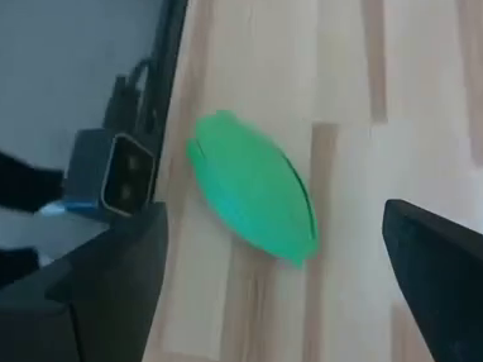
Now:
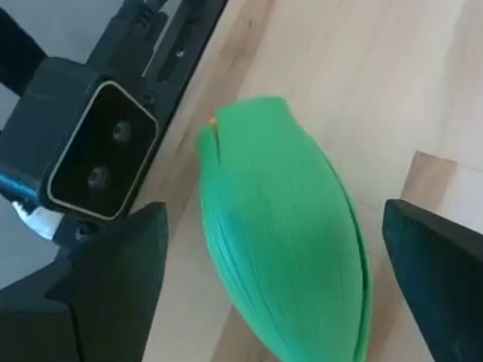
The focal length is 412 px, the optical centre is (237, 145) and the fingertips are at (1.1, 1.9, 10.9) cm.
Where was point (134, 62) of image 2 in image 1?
[128, 122]
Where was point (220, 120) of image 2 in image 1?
[198, 136]
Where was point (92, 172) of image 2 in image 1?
[122, 189]
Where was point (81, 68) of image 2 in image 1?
[101, 131]
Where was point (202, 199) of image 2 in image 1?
[200, 185]
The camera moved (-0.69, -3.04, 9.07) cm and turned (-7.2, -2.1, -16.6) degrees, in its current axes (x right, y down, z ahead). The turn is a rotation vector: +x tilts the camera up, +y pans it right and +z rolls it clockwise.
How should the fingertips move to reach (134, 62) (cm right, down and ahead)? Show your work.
Match in image 1: (128, 122)
Lens distortion: small
With the camera's turn undone = (128, 122) rotated by (7.2, 2.1, 16.6) degrees = (161, 42)
Shift in x = 161 − 134 = 27 px
Pixels from centre = 161 − 237 = -76 px
Depth = (focal length × move right − pixels from centre × move ahead) ÷ shift = (412 × (-0.69) − (-76) × 9.07) ÷ 27 = (-284.28 − (-689.32)) ÷ 27 = 405.04 ÷ 27 = 15.0 cm
Right of the camera = (x − centre x) × depth ÷ focal length = (134 − 237) × 15.0 ÷ 412 = -3.8 cm
Down from the camera = (y − centre y) × depth ÷ focal length = (62 − 145) × 15.0 ÷ 412 = -3.0 cm
Offset = (right, down, depth) − fingertips = (-3.8, -3.0, 15.0) − (1.1, 1.9, 10.9) = (-4.9, -4.9, 4.1) cm
If I closed now, would that point be between the fingertips? no
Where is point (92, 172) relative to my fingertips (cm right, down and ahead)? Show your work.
Match in image 1: (122, 189)
Lens distortion: small
With the camera's turn undone = (122, 189) rotated by (7.2, 2.1, 16.6) degrees = (138, 105)
Shift in y = 105 − 172 = -67 px
Pixels from centre = 105 − 145 = -40 px
Depth = (focal length × move down − pixels from centre × move ahead) ÷ shift = (412 × (-3.04) − (-40) × 9.07) ÷ (-67) = (-1252.48 − (-362.8)) ÷ (-67) = -889.68 ÷ (-67) = 13.3 cm
Right of the camera = (x − centre x) × depth ÷ focal length = (92 − 237) × 13.3 ÷ 412 = -4.7 cm
Down from the camera = (y − centre y) × depth ÷ focal length = (172 − 145) × 13.3 ÷ 412 = 0.9 cm
Offset = (right, down, depth) − fingertips = (-4.7, 0.9, 13.3) − (1.1, 1.9, 10.9) = (-5.8, -1.0, 2.4) cm
If I closed now, would that point be between the fingertips? no
